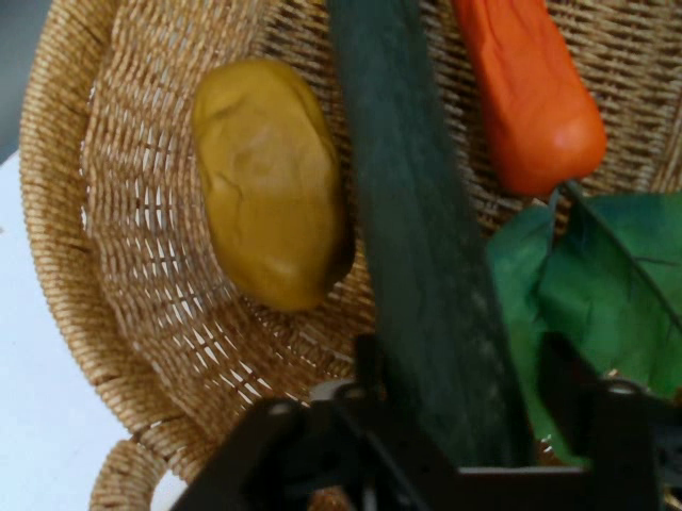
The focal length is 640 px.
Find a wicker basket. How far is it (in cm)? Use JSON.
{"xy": [64, 214], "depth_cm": 23.5}
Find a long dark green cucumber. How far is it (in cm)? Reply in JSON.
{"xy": [416, 245], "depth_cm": 16.7}
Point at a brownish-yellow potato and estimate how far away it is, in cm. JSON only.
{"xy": [273, 181], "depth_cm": 22.2}
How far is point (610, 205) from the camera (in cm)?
23.1
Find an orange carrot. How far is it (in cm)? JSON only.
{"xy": [528, 95], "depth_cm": 22.9}
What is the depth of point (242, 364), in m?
0.26
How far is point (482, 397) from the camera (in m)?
0.15
